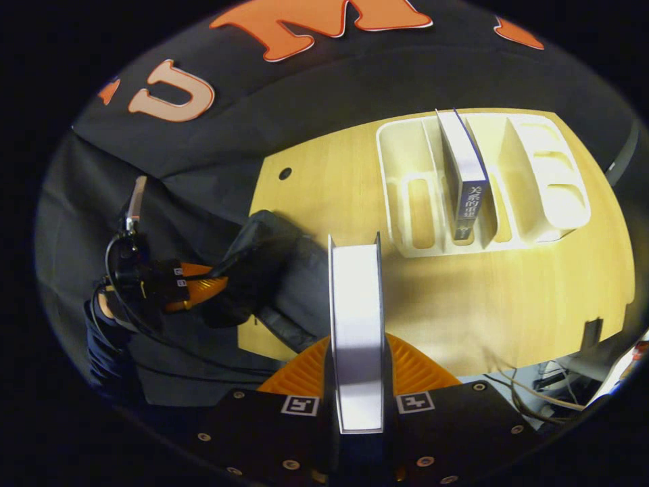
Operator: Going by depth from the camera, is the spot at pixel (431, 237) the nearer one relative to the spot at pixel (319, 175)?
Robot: yes
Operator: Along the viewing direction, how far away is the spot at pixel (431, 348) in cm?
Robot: 34.0 cm
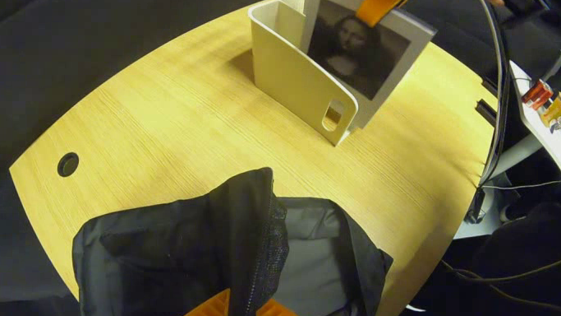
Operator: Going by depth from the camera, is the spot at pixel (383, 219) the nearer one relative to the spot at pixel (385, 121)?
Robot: yes
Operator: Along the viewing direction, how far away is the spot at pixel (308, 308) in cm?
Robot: 31.0 cm
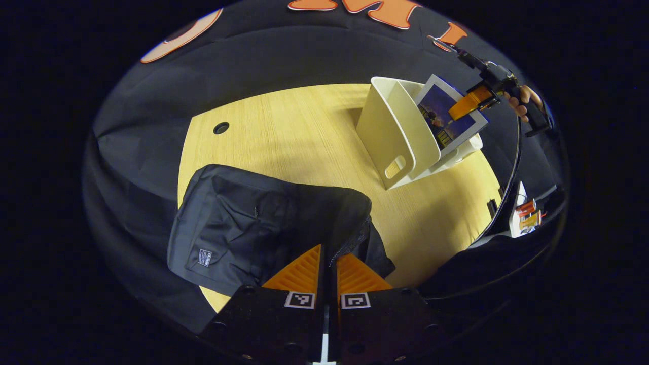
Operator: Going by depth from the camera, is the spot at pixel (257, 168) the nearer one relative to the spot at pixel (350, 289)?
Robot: no
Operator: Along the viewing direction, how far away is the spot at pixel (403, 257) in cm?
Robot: 31.2 cm
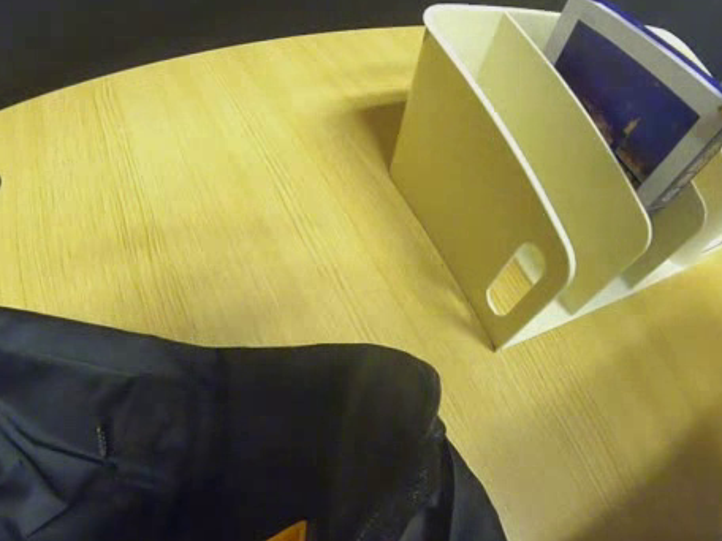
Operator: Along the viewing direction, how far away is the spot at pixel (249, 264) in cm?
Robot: 39.8 cm
